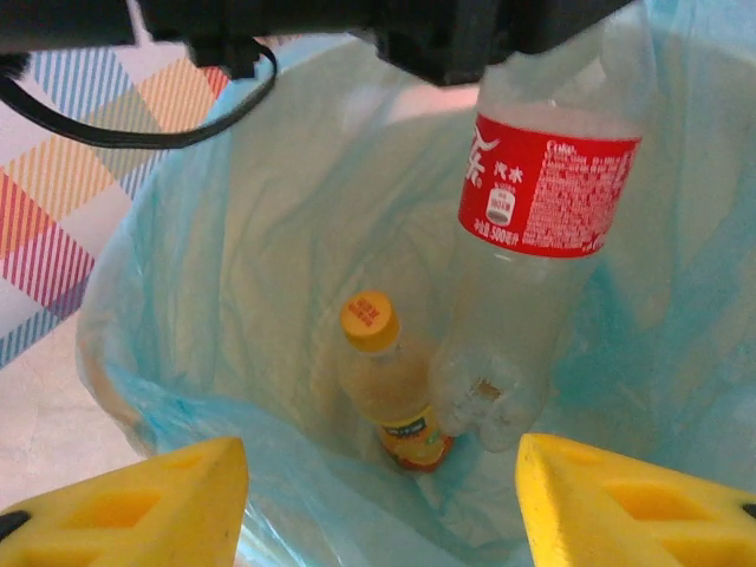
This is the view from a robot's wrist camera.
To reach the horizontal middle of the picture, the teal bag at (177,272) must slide right.
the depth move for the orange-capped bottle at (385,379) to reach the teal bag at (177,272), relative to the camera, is closer
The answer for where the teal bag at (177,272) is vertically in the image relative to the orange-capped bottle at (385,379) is up.
